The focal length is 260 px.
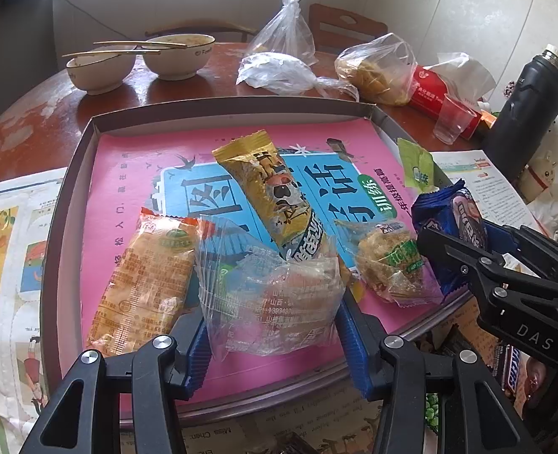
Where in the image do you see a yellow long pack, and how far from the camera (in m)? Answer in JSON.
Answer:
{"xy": [269, 194], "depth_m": 0.138}

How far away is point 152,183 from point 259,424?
170mm

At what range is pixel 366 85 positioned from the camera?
1.177ft

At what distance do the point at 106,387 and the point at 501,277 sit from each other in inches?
6.57

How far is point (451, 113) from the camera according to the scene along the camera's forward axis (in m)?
0.324

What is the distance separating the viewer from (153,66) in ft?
0.924

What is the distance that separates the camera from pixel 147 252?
0.373 feet

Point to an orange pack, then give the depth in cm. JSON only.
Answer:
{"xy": [148, 277], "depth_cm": 10.7}

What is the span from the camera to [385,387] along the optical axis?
0.061 m

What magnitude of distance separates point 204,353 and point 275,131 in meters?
0.207

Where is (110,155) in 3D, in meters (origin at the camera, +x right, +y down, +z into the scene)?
(-0.138, -0.058, 0.174)

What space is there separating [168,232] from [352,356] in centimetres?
10.1

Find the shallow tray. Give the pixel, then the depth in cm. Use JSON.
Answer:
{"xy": [227, 114], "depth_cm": 22.3}

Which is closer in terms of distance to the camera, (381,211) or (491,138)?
(381,211)

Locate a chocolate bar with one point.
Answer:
[512,366]

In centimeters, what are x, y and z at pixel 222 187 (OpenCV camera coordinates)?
(-4.1, -2.8, 18.2)

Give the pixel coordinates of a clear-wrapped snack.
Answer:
[273, 290]

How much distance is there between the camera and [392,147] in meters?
0.254

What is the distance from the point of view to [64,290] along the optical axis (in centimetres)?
10.0

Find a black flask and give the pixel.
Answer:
[530, 101]

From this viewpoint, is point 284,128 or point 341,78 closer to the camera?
point 284,128

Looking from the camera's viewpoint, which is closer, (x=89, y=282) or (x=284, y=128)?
(x=89, y=282)

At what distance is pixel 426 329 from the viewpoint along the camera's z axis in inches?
4.30
